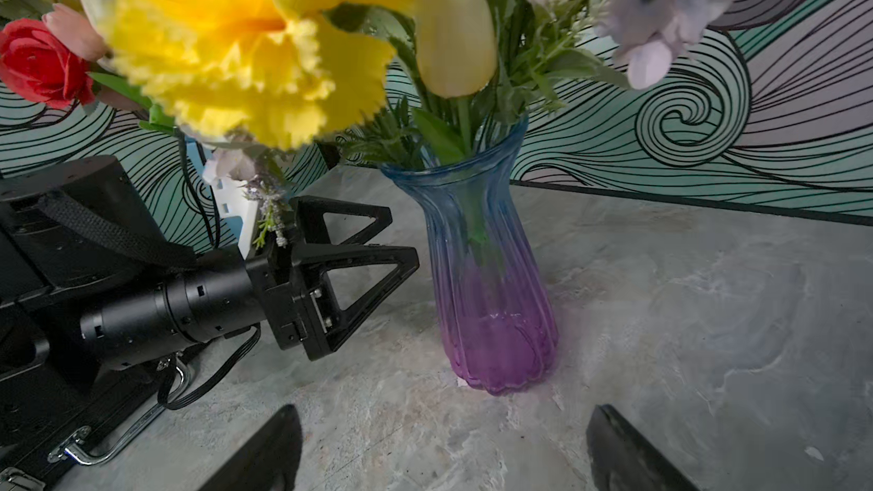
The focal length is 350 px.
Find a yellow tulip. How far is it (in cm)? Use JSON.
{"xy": [456, 43], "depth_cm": 13.6}
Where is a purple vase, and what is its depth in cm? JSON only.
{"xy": [495, 312], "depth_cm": 26.8}
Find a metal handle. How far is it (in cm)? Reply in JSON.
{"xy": [71, 447], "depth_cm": 35.5}
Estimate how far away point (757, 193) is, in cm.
43.8
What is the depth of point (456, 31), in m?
0.134
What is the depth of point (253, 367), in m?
0.419
